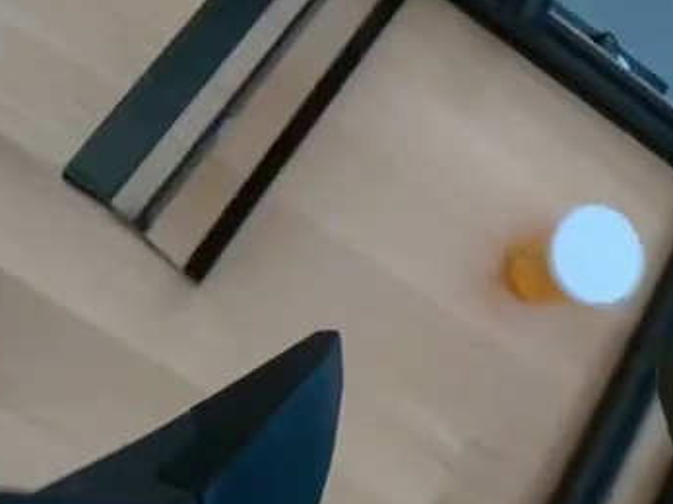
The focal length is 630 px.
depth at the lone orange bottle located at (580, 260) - 26.5 cm.
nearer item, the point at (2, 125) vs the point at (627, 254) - The point at (627, 254).
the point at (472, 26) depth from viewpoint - 34.4 cm.
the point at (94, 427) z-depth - 29.8 cm.
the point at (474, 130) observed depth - 33.6 cm.
